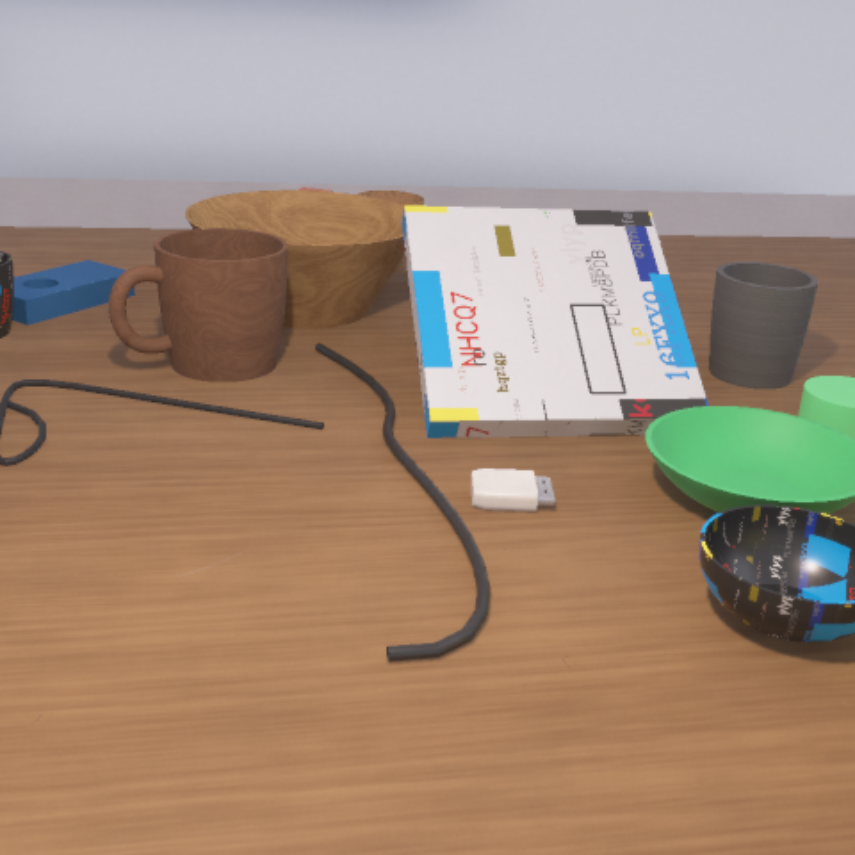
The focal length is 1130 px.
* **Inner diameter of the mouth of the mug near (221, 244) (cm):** 7.5
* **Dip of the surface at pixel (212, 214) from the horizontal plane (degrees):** 60
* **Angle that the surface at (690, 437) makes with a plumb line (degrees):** 42
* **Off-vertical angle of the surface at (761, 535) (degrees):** 22
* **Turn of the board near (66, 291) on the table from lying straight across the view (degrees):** 56
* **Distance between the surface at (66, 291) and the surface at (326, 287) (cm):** 18.7
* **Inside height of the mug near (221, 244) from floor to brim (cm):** 7.7
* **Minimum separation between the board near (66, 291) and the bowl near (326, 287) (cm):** 6.5
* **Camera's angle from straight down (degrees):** 67
